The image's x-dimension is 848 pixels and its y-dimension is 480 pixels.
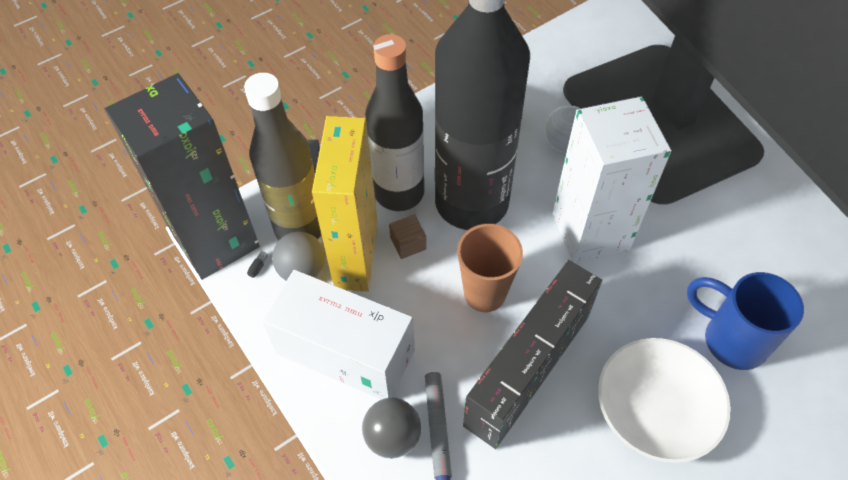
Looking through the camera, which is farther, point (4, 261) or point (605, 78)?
point (4, 261)

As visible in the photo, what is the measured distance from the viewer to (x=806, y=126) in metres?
0.74

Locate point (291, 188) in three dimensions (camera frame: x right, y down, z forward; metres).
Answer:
(-0.134, -0.052, 0.782)

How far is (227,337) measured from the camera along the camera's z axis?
1.61 meters

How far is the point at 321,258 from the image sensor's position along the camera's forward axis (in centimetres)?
82.3

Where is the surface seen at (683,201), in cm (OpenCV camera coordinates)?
(30.4, -4.5, 90.2)

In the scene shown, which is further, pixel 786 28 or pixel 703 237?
pixel 703 237

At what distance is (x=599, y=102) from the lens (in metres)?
0.97

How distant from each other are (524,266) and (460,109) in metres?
0.22

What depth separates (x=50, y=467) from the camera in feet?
4.81

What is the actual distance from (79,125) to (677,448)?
1681mm

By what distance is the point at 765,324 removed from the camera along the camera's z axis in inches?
31.64

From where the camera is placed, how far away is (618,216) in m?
0.80

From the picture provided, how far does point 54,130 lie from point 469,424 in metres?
1.57

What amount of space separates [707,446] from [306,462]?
917mm

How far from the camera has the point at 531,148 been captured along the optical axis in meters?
0.95
